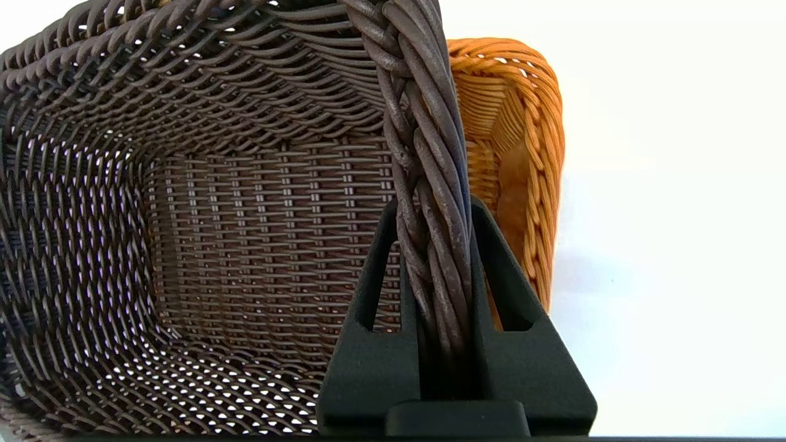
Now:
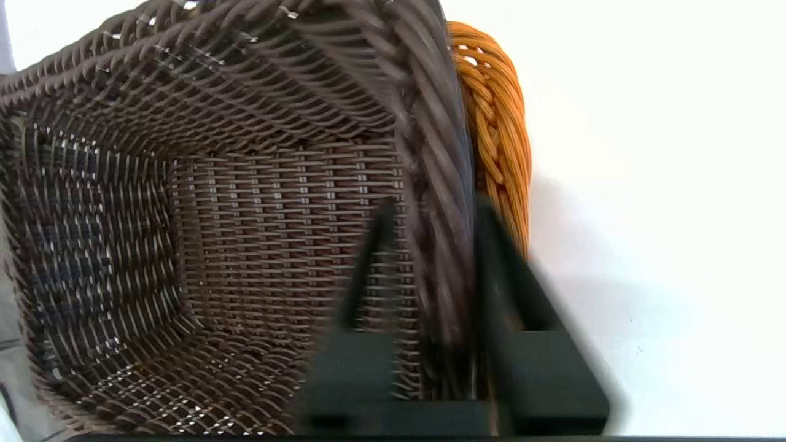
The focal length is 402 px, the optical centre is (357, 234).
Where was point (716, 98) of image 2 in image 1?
[649, 122]
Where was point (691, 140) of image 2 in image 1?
[631, 153]
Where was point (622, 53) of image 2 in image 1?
[585, 78]
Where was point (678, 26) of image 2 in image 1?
[626, 62]
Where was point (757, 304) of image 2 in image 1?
[665, 281]
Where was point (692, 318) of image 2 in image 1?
[622, 292]
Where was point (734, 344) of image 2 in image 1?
[648, 312]
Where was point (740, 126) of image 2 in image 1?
[663, 145]
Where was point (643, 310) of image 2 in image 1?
[587, 285]
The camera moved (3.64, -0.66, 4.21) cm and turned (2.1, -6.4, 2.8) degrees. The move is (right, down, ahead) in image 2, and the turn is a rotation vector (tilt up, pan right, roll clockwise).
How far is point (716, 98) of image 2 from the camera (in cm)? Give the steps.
In image 1: (649, 122)
Lens distortion: too large to triangulate
Depth by eye ≈ 20.8 cm
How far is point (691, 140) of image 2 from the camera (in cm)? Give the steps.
In image 1: (631, 153)
Lens distortion: too large to triangulate
Depth by eye ≈ 21.5 cm
